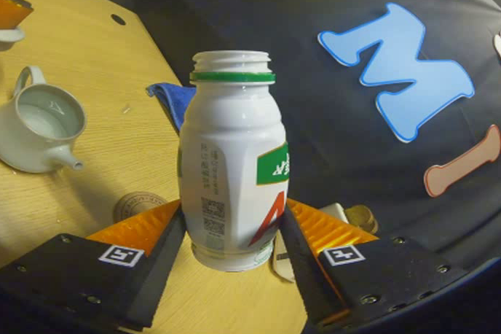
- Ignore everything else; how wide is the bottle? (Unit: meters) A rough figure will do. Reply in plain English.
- My estimate is 0.05 metres.
